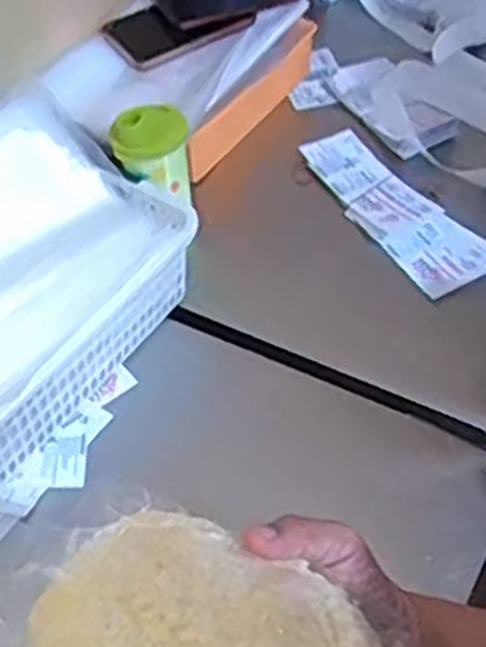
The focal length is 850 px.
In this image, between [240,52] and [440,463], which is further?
[240,52]

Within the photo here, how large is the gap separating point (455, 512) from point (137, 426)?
278mm

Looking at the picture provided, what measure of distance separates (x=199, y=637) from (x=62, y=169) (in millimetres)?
572

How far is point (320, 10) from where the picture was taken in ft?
3.86

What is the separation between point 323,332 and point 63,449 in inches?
11.22

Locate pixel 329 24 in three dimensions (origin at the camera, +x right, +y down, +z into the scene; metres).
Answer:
(0.115, -0.396, 1.174)

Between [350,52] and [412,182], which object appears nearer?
[412,182]

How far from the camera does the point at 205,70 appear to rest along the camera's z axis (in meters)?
0.93

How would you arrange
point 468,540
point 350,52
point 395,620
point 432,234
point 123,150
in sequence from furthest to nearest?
point 350,52 → point 432,234 → point 123,150 → point 468,540 → point 395,620

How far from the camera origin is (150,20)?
3.203 feet

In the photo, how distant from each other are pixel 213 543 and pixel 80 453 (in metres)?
0.35

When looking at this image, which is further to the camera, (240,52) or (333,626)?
(240,52)

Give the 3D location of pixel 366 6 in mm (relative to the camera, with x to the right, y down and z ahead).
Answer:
(161, -412, 1152)

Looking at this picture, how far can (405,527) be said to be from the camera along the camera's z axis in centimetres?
67.4

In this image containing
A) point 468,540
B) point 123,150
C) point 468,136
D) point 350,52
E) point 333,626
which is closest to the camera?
point 333,626

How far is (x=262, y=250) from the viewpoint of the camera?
0.91 metres

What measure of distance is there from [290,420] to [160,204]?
22.9cm

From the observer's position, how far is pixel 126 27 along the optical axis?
3.172 ft

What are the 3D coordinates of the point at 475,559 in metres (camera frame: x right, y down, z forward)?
(0.177, 0.180, 0.640)

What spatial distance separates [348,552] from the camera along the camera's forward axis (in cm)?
41.1

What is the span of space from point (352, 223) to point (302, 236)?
5.4 centimetres

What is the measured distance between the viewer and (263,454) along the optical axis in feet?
2.38

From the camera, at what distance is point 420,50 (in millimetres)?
1070
